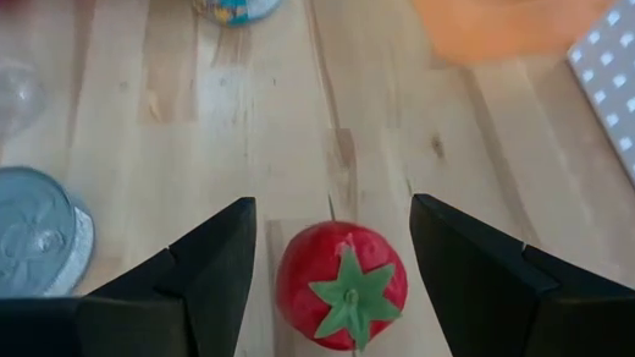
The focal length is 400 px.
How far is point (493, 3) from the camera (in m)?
0.355
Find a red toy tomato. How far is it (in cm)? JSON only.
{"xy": [340, 275], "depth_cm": 18.4}
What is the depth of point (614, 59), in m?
0.280
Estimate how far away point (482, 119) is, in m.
0.298
